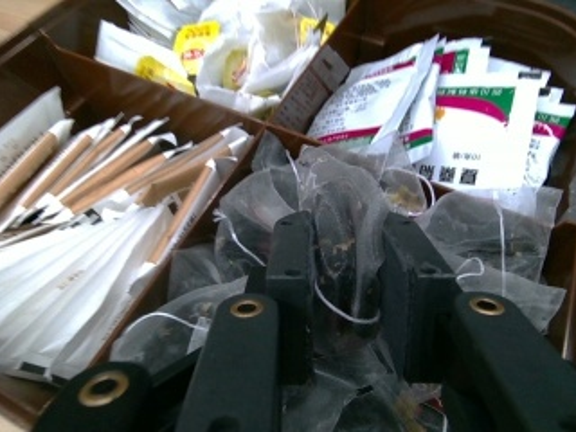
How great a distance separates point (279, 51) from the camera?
20.6 cm

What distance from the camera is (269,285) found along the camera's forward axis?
2.90 inches

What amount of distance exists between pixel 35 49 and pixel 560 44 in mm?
260

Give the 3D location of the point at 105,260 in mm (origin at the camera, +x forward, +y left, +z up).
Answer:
(139, 63, -15)

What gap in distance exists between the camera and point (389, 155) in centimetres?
14.5

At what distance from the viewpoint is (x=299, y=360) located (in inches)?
2.94

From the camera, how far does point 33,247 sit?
143 millimetres

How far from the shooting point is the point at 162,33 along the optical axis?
21.7cm

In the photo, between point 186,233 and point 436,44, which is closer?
point 186,233

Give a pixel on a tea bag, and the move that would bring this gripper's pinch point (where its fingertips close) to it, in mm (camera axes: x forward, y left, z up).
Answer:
(337, 224), offset (-14, 3, 4)

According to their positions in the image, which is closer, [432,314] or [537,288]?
[432,314]

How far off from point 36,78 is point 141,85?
2.15 inches

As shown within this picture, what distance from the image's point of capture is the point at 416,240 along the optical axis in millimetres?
86

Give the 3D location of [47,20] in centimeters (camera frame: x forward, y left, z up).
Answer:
(19.4, 11.6, 9.4)

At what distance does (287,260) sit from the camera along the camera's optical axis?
0.261ft

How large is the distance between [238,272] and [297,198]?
3.3 centimetres

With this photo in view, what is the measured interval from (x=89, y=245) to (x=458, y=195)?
13.4cm

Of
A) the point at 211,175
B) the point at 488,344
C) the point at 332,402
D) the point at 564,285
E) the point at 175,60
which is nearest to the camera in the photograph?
the point at 488,344
